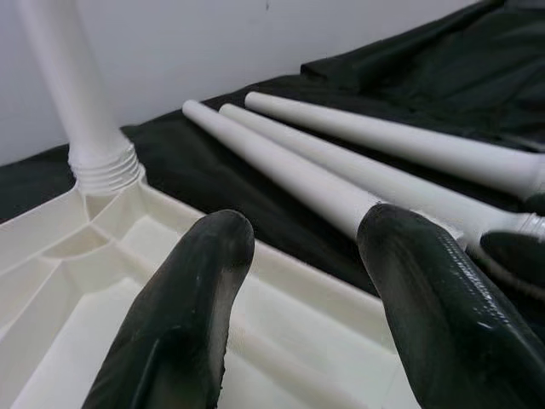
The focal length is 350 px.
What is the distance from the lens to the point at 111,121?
0.243m

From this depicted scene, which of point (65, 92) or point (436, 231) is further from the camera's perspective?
point (65, 92)

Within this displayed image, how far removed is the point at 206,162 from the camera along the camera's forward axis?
15.36 inches

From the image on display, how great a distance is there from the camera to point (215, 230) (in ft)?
0.266

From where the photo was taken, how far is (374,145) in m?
0.375

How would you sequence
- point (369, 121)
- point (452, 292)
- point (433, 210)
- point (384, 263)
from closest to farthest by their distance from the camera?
point (452, 292)
point (384, 263)
point (433, 210)
point (369, 121)

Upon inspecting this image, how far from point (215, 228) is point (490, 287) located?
0.058m

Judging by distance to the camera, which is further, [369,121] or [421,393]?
[369,121]

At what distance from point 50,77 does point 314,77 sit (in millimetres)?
483

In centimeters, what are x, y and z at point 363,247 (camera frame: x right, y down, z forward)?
(2.5, 1.2, 9.8)

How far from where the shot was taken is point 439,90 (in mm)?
573

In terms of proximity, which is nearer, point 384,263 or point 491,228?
point 384,263

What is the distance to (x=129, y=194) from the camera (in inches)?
10.17

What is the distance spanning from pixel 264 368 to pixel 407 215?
137 millimetres

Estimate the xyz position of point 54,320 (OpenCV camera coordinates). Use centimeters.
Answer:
(-13.7, 7.2, 21.2)

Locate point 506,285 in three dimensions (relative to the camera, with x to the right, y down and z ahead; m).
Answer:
(0.149, 0.052, 0.218)

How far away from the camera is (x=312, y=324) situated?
19.9cm

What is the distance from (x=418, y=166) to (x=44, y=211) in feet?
1.087

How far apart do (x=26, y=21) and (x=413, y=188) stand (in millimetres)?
289

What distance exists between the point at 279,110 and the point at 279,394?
386mm

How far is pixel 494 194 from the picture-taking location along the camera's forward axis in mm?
298

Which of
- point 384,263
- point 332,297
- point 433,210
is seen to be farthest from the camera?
point 433,210

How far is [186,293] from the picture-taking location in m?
0.062
